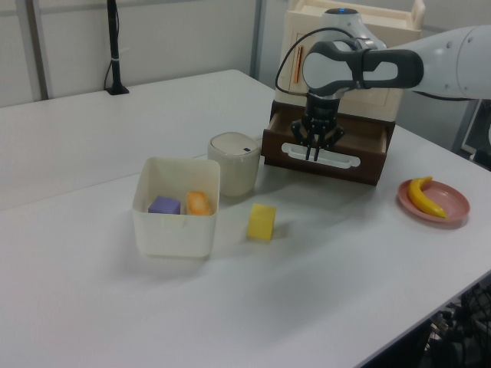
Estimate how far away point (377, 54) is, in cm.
76.5
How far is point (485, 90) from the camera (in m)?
0.675
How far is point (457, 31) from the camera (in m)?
0.708
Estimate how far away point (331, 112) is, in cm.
104.4
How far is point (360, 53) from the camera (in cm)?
79.1
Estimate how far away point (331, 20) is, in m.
0.929
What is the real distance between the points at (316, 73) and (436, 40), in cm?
21.8
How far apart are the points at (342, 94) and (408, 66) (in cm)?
29.9
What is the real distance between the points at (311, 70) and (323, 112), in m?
0.186
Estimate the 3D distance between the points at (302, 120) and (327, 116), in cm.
6.6
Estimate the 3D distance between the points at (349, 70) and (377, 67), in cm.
5.7
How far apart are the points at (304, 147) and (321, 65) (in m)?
0.311
